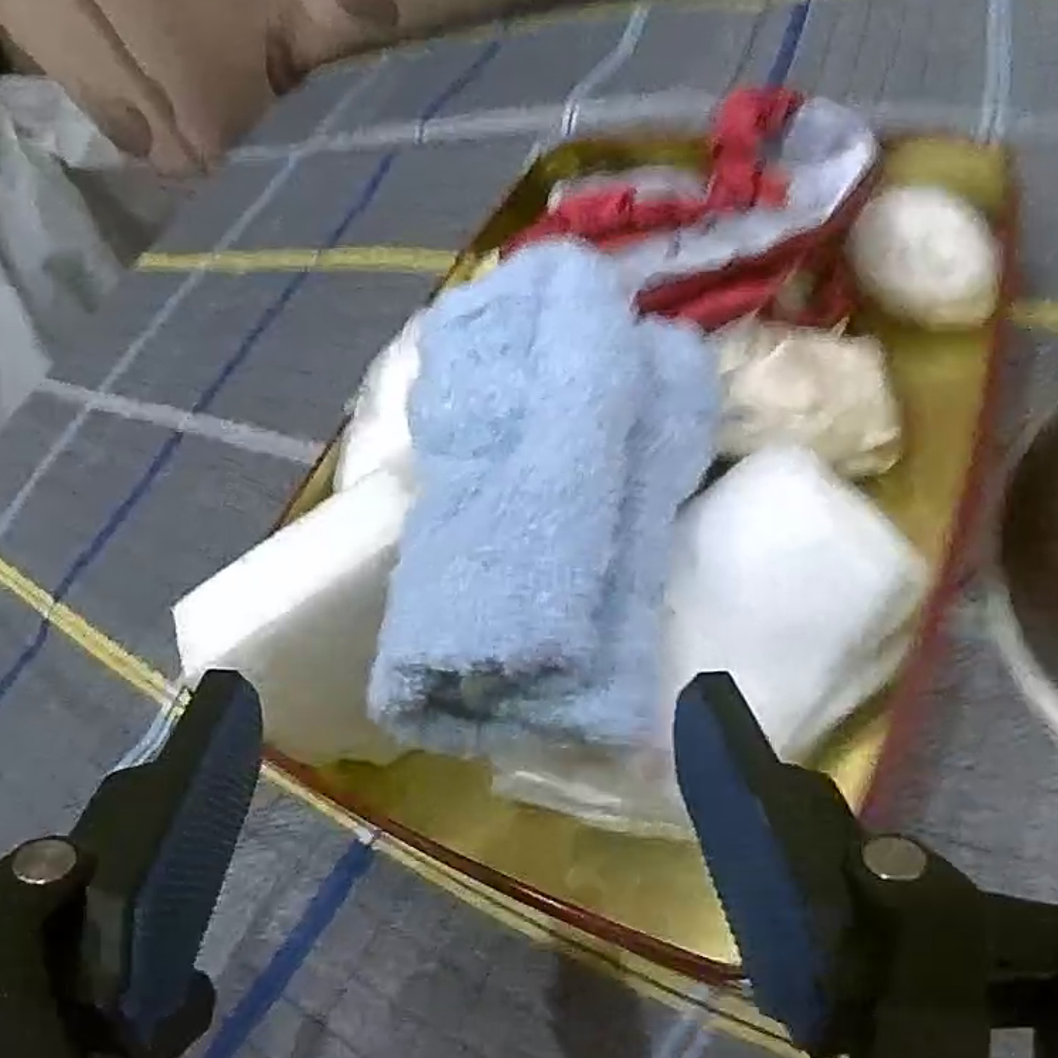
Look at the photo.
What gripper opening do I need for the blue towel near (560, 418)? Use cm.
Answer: 5.2
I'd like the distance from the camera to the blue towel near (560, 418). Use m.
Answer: 0.171
